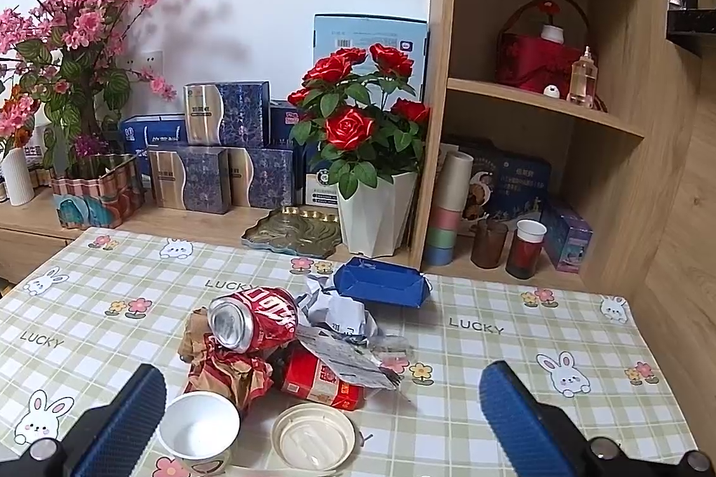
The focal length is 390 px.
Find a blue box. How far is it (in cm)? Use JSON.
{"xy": [223, 114], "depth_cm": 88.9}
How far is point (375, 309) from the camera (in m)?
0.623
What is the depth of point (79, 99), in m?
0.941
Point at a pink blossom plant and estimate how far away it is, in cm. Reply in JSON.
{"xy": [22, 47], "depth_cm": 72.3}
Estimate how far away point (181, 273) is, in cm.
68.8
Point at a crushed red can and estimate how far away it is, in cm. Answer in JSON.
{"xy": [230, 314], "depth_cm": 40.7}
